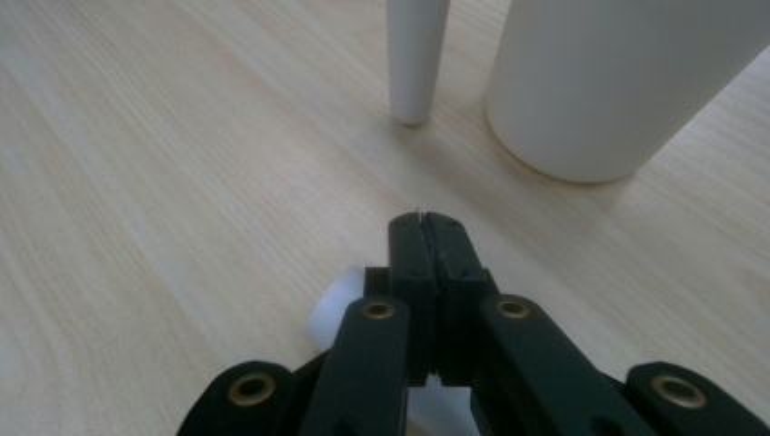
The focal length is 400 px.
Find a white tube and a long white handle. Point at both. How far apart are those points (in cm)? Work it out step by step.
White tube: at (440, 404), depth ~ 8.8 cm
Long white handle: at (418, 48), depth ~ 12.9 cm
Difference across the image ~ 9.7 cm
Depth difference = 12.9 - 8.8 = 4.1 cm
Total distance = sqrt(difference across the image**2 + depth difference**2) = sqrt(9.7**2 + 4.1**2) = 10.5 cm
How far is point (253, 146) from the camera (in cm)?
15.9
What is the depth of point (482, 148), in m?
0.160
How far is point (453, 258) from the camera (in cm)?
8.3
